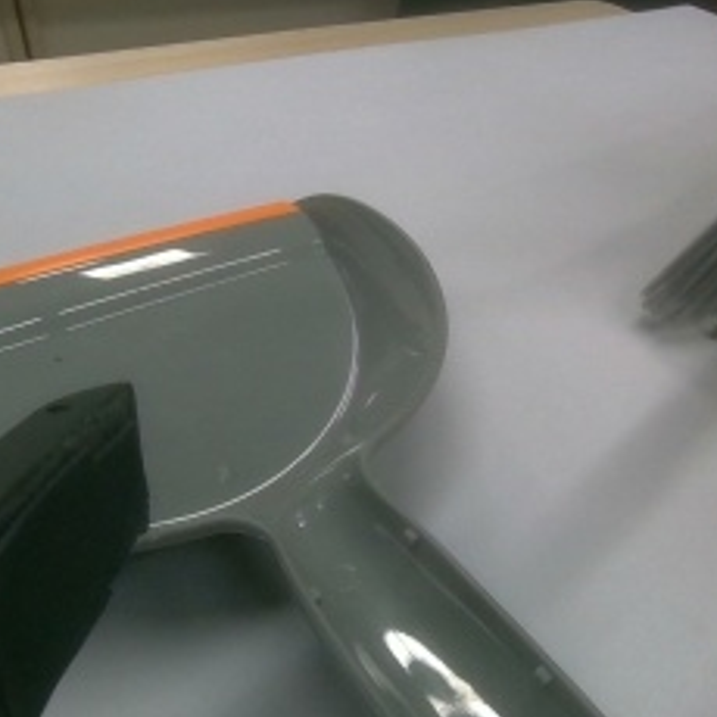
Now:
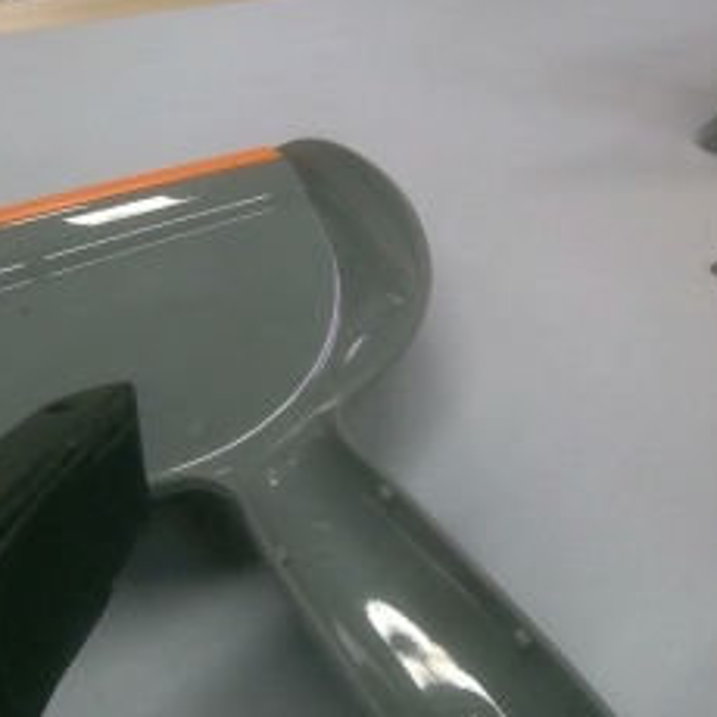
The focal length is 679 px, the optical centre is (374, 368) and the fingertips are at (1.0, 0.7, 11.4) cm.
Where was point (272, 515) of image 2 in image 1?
[301, 557]
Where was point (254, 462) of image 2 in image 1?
[281, 506]
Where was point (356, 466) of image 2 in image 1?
[382, 510]
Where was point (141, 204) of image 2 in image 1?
[159, 257]
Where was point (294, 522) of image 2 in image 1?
[322, 563]
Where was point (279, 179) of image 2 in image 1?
[296, 232]
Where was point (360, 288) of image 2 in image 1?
[377, 341]
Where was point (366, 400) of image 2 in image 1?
[385, 447]
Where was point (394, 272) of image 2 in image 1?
[411, 325]
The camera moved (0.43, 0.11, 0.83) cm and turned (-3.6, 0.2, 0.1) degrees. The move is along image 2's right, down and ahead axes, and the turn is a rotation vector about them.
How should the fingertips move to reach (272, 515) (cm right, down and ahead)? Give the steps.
Match in image 1: (301, 557)
Lens distortion: small
With the camera's turn undone = (301, 557) rotated by (3.6, -0.2, -0.1) degrees = (300, 512)
Shift in x = 300 - 272 = 28 px
Pixels from centre = 300 - 374 = -74 px
Depth = (focal length * move right - pixels from centre * move ahead) / shift = (679 * 0.43 - (-74) * 0.83) / 28 = (291.97 - (-61.42)) / 28 = 353.39 / 28 = 12.6 cm
Right of the camera = (x - centre x) * depth / focal length = (272 - 374) * 12.6 / 679 = -1.9 cm
Down from the camera = (y - centre y) * depth / focal length = (515 - 368) * 12.6 / 679 = 2.7 cm
Offset = (right, down, depth) - fingertips = (-1.9, 2.7, 12.6) - (1.0, 0.7, 11.4) = (-2.9, 2.0, 1.2) cm
Between the fingers? no
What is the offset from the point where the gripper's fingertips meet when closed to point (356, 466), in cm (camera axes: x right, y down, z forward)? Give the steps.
Match in image 1: (382, 510)
Lens distortion: small
With the camera's turn undone = (382, 510) rotated by (3.6, -0.2, -0.1) degrees = (380, 466)
Shift in x = 380 - 356 = 24 px
Pixels from centre = 380 - 374 = 6 px
Depth = (focal length * move right - pixels from centre * move ahead) / shift = (679 * 0.43 - 6 * 0.83) / 24 = (291.97 - 4.98) / 24 = 286.99 / 24 = 12.0 cm
Right of the camera = (x - centre x) * depth / focal length = (356 - 374) * 12.0 / 679 = -0.3 cm
Down from the camera = (y - centre y) * depth / focal length = (466 - 368) * 12.0 / 679 = 1.7 cm
Offset = (right, down, depth) - fingertips = (-0.3, 1.7, 12.0) - (1.0, 0.7, 11.4) = (-1.3, 1.0, 0.6) cm
Between the fingers? maybe
